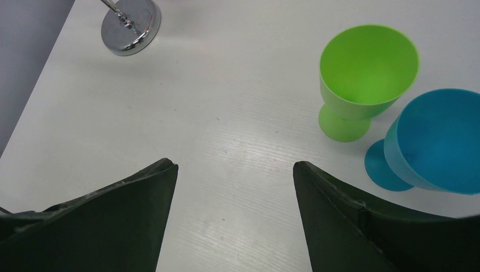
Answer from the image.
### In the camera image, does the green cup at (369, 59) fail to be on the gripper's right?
no

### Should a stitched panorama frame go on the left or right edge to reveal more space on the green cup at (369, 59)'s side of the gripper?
right

